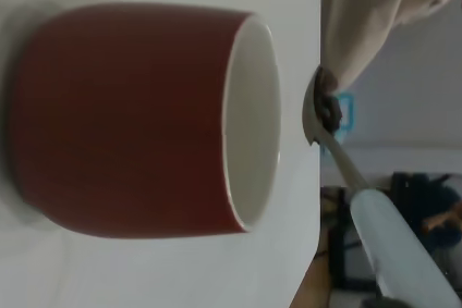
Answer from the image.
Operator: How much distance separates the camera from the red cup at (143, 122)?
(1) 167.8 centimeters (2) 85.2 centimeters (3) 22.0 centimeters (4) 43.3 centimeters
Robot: (3) 22.0 centimeters
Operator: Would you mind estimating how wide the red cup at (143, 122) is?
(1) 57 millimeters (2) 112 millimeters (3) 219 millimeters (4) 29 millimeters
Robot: (2) 112 millimeters
